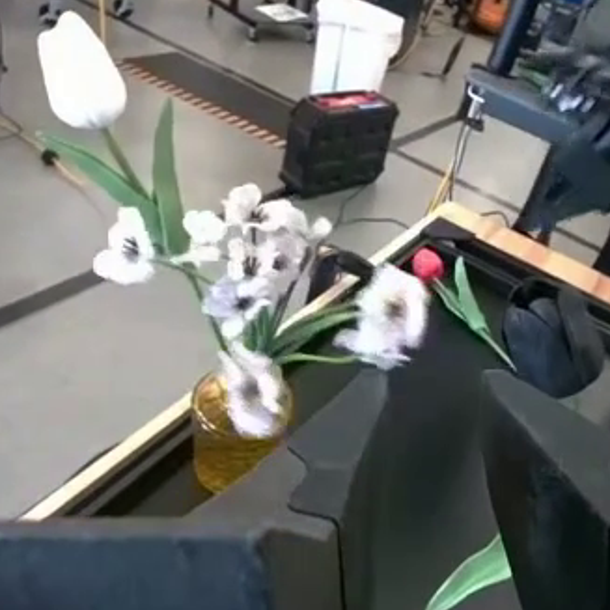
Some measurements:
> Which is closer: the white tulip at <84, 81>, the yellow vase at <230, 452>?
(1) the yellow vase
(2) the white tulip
(2) the white tulip
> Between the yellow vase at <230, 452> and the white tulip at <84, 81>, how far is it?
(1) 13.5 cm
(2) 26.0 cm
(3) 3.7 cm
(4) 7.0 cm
(2) 26.0 cm
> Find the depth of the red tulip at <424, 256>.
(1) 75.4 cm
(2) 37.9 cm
(1) 75.4 cm
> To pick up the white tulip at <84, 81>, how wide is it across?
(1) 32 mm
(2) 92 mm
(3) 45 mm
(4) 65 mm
(1) 32 mm
